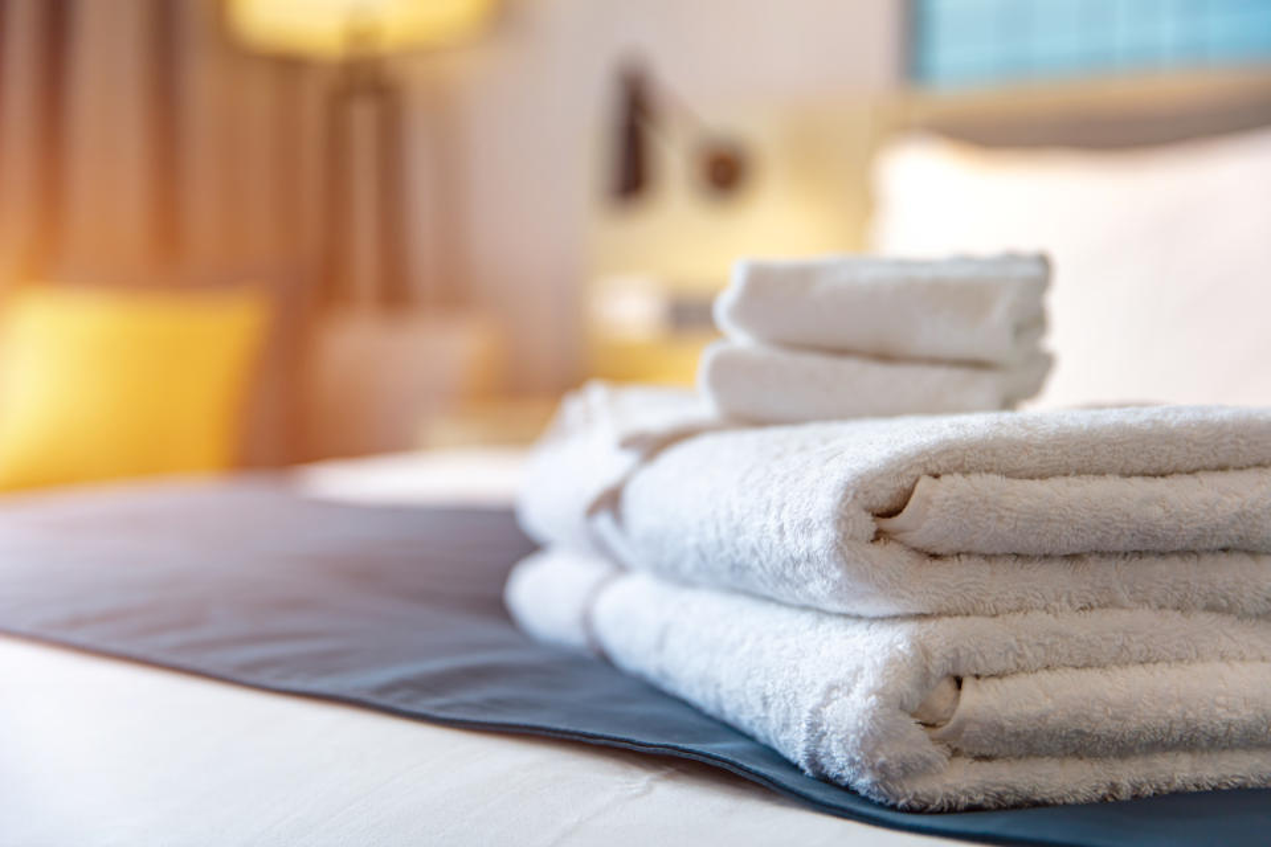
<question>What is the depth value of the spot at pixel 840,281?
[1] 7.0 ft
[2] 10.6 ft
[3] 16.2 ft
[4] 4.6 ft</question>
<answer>4</answer>
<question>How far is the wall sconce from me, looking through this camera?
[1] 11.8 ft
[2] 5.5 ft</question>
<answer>1</answer>
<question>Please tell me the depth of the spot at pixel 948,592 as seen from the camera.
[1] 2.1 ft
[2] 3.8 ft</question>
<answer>2</answer>
